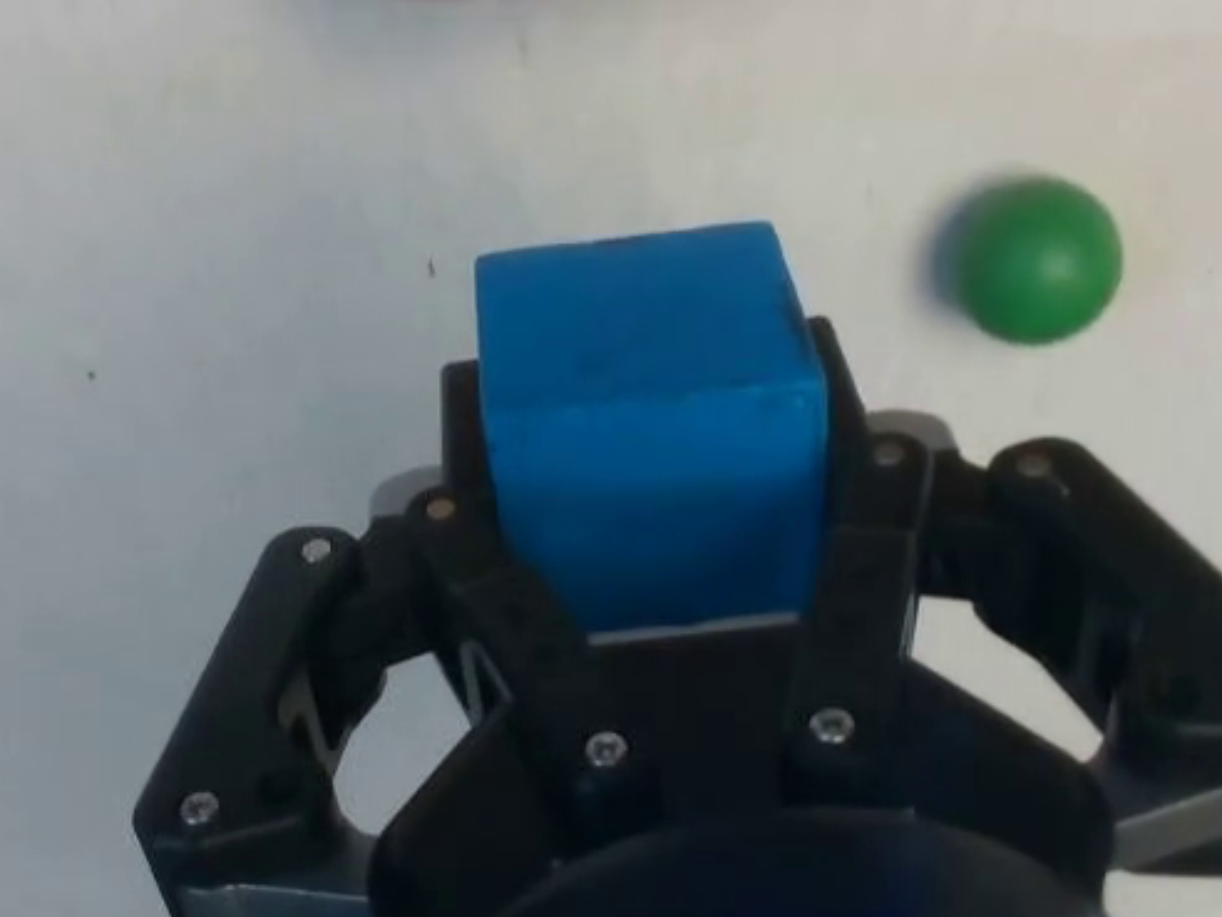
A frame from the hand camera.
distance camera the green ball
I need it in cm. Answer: 39.6 cm or so.
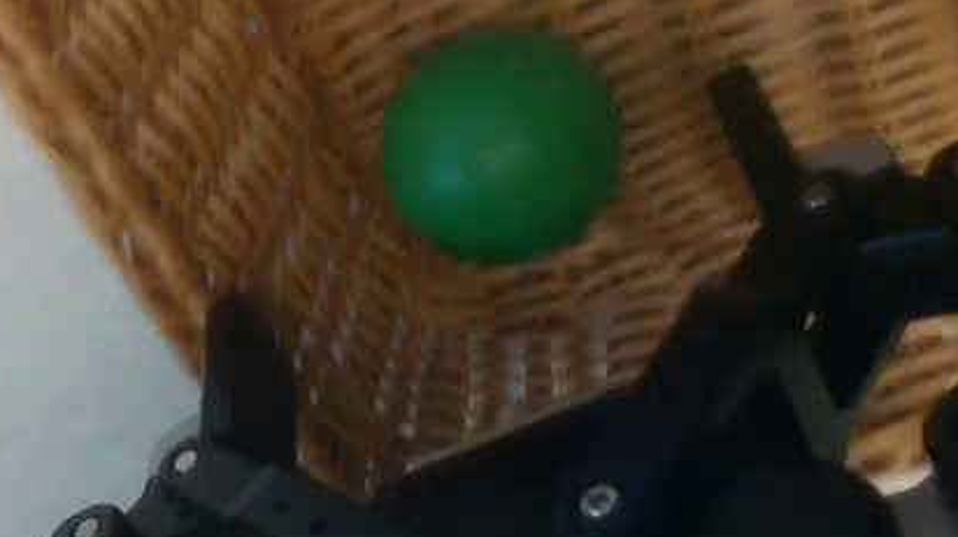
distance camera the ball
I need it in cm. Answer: 24.9 cm or so.
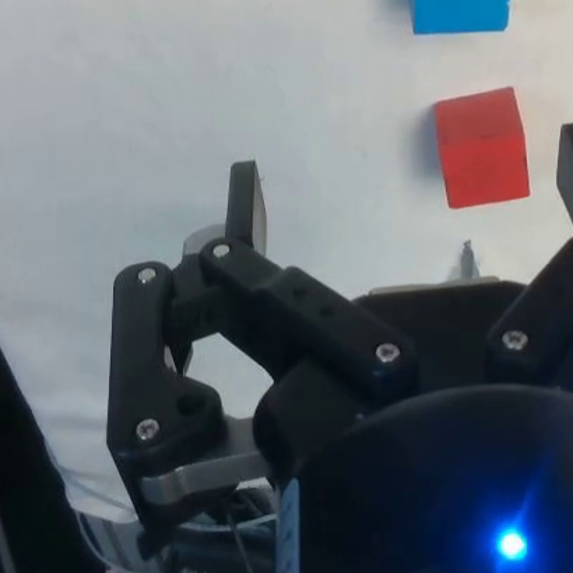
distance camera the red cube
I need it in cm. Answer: 49.2 cm or so.
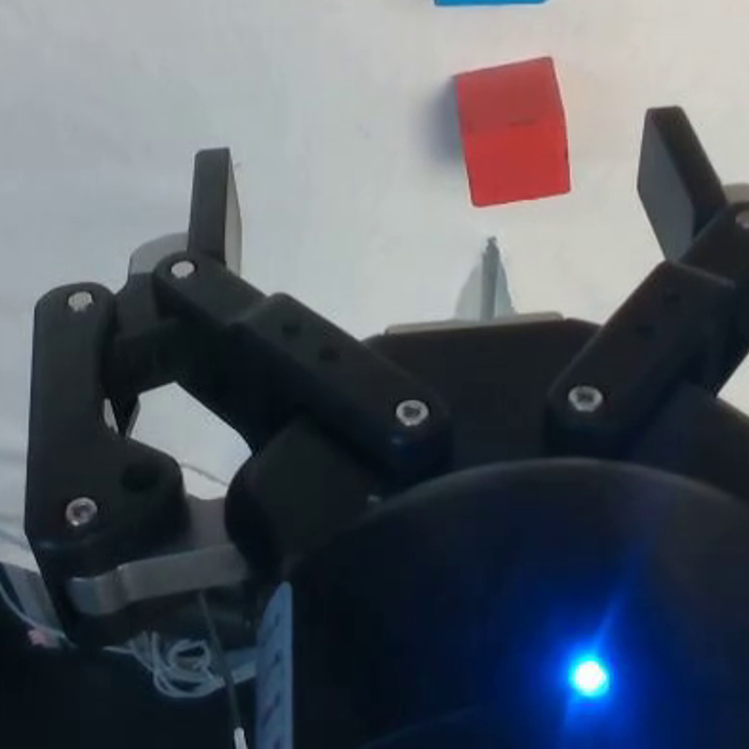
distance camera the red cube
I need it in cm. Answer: 54.8 cm or so.
